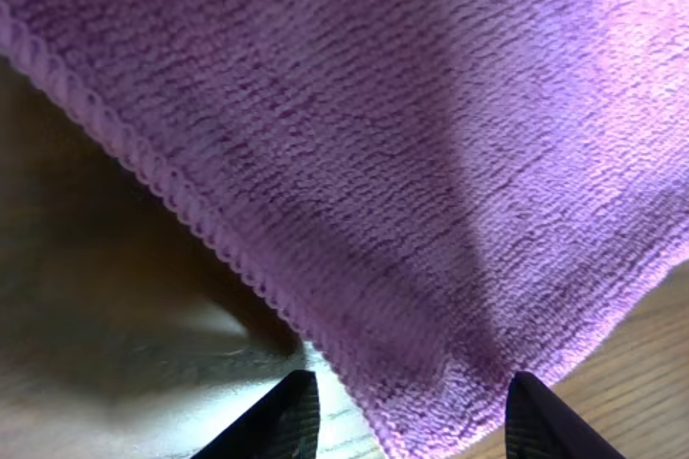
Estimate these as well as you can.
Query: Are you pointing at the lavender cloth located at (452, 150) closely enough that the miss is under 2.6 centimeters?
A: No B: Yes
Result: A
Query: Is the gripper going to be short of the lavender cloth even after moving 1 centimeter in the direction it points?
A: No B: Yes
Result: B
